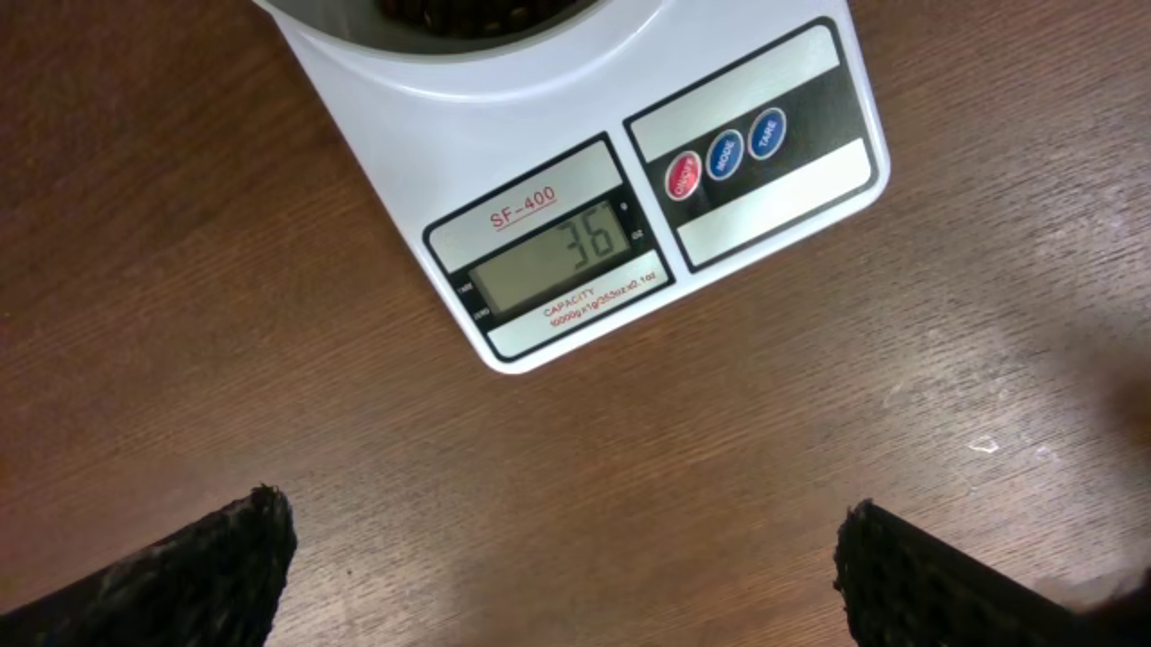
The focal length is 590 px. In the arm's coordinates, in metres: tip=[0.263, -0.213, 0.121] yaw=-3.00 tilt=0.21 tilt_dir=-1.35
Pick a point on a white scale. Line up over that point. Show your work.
White scale: at (601, 159)
Going straight down, the gripper lands at: (580, 339)
Error right in the image ≈ 0.007 m
Error up in the image ≈ 0.062 m
Image right, in the arm's axes = (cos(yaw), sin(yaw)) = (cos(-3.00), sin(-3.00)) = (-0.990, -0.141)
Image up, in the arm's axes = (-sin(yaw), cos(yaw)) = (0.141, -0.990)
Move = error right · image right + error up · image up = 0.007 · (-0.990, -0.141) + 0.062 · (0.141, -0.990) = (0.002, -0.062) m
Goal = tip + move = (0.263, -0.213) + (0.002, -0.062) = (0.265, -0.275) m
Length of the move = √(0.002² + (-0.062)²) = 0.062 m
Lined up to begin with (within 0.02 m)? 0.062 ≥ 0.02, so no
